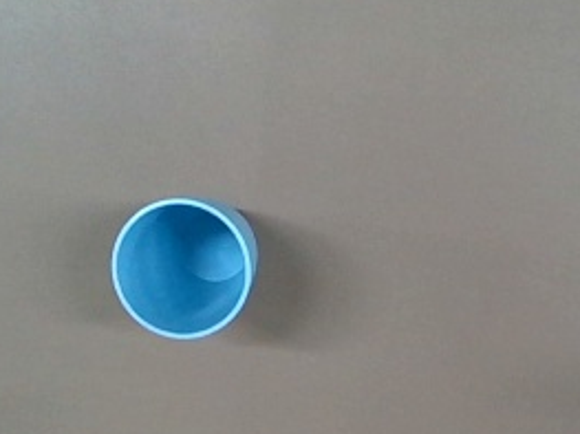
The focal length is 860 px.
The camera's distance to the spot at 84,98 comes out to fifty-eight centimetres.
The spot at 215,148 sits fifty-seven centimetres from the camera.
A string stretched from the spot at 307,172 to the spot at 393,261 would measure eight centimetres.
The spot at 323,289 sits fifty-eight centimetres from the camera.
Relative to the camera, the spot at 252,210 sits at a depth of fifty-eight centimetres.
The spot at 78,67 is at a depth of fifty-eight centimetres.
